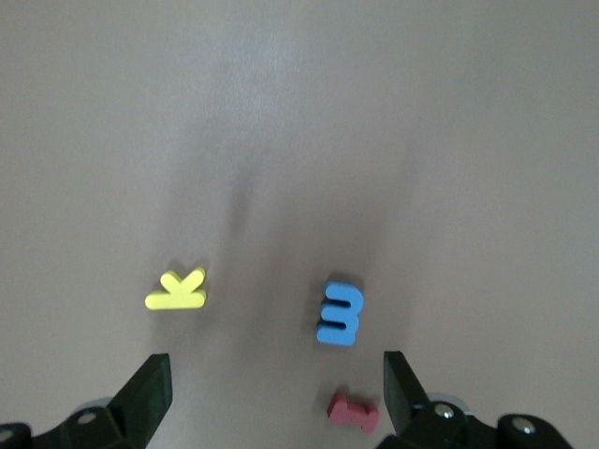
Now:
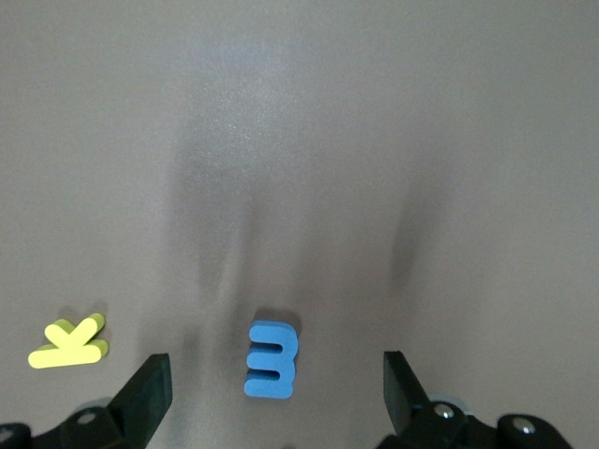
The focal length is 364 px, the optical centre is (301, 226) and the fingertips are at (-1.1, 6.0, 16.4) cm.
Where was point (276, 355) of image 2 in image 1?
[345, 309]
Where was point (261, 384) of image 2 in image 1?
[331, 333]
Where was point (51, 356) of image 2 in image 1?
[163, 300]
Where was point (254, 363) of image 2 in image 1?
[326, 315]
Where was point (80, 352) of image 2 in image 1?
[187, 298]
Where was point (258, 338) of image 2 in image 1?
[331, 295]
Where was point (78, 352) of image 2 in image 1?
[185, 298]
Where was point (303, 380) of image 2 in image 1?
[362, 332]
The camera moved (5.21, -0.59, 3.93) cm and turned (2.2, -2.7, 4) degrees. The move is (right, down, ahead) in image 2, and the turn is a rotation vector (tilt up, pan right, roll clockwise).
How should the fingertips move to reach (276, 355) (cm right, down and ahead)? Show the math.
Same point in image 1: (345, 309)
Lens distortion: small
Without the rotation = (345, 309) rotated by (-2.2, 2.7, -4) degrees = (369, 321)
Shift in x = 369 - 276 = 93 px
Pixels from centre = 369 - 301 = 68 px
Depth = (focal length * move right - pixels from centre * move ahead) / shift = (364 * 5.21 - 68 * 3.93) / 93 = (1896.44 - 267.24) / 93 = 1629.2 / 93 = 17.5 cm
Right of the camera = (x - centre x) * depth / focal length = (276 - 301) * 17.5 / 364 = -1.2 cm
Down from the camera = (y - centre y) * depth / focal length = (355 - 226) * 17.5 / 364 = 6.2 cm
Offset = (right, down, depth) - fingertips = (-1.2, 6.2, 17.5) - (-1.1, 6.0, 16.4) = (-0.1, 0.2, 1.1) cm
Would the fingertips close on that exact spot? maybe
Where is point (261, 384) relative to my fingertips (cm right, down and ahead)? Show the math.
Same point in image 1: (331, 333)
Lens distortion: small
Without the rotation = (331, 333) rotated by (-2.2, 2.7, -4) degrees = (357, 346)
Shift in x = 357 - 261 = 96 px
Pixels from centre = 357 - 301 = 56 px
Depth = (focal length * move right - pixels from centre * move ahead) / shift = (364 * 5.21 - 56 * 3.93) / 96 = (1896.44 - 220.08) / 96 = 1676.36 / 96 = 17.5 cm
Right of the camera = (x - centre x) * depth / focal length = (261 - 301) * 17.5 / 364 = -1.9 cm
Down from the camera = (y - centre y) * depth / focal length = (384 - 226) * 17.5 / 364 = 7.6 cm
Offset = (right, down, depth) - fingertips = (-1.9, 7.6, 17.5) - (-1.1, 6.0, 16.4) = (-0.8, 1.6, 1.1) cm
Would the fingertips close on that exact spot? no
